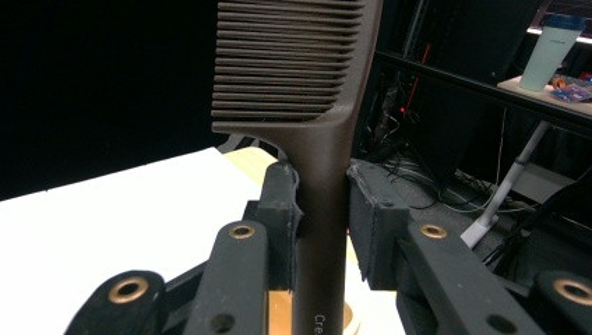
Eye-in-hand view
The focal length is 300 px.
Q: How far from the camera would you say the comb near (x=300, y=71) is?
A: Roughly 9.4 cm from the viewpoint.
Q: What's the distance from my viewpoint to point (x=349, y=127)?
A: It's roughly 9.6 cm from the lens.
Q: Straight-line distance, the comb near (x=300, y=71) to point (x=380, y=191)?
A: About 4.4 cm.
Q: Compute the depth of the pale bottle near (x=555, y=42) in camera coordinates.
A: About 86.8 cm.
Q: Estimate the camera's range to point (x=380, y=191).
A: That's 8.2 cm.
